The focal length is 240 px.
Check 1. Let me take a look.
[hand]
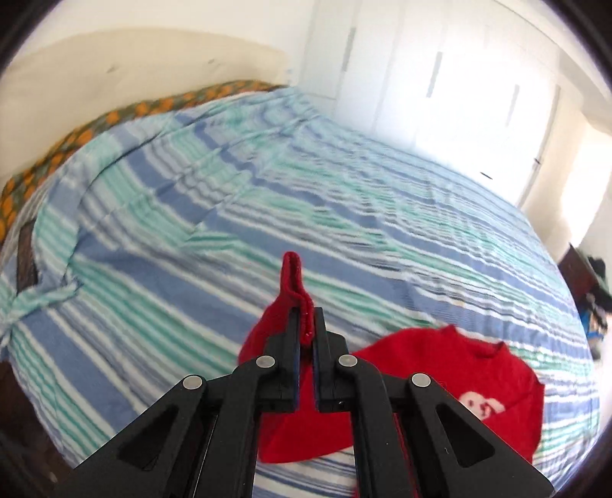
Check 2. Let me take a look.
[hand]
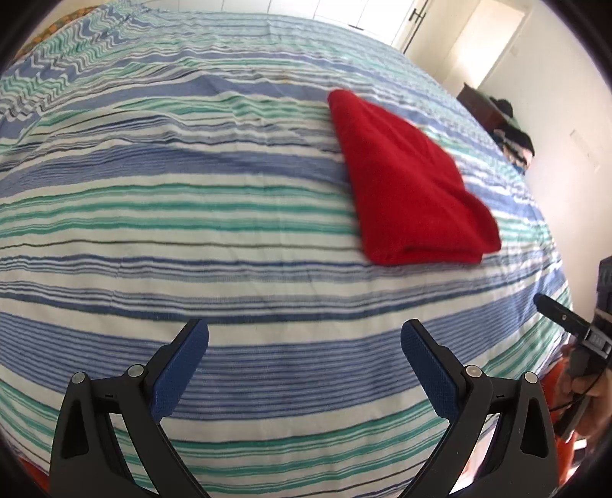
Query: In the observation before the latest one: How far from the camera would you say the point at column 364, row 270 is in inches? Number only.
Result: 16.5
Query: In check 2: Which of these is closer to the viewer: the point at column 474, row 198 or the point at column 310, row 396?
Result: point at column 310, row 396
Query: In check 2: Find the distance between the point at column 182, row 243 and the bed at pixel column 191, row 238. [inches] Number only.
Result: 0.4
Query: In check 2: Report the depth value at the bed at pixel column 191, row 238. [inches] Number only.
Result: 6.9
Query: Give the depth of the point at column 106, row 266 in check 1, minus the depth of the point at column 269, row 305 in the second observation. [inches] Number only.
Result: 5.1
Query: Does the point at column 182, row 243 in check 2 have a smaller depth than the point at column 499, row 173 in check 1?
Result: Yes.
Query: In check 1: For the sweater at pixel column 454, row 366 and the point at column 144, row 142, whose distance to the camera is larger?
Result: point at column 144, row 142
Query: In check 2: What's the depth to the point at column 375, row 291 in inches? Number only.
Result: 7.6
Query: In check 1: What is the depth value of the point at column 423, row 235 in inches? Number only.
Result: 22.0
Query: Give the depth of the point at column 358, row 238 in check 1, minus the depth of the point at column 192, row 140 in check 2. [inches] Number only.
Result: 10.3
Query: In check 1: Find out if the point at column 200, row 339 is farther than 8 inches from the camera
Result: Yes.
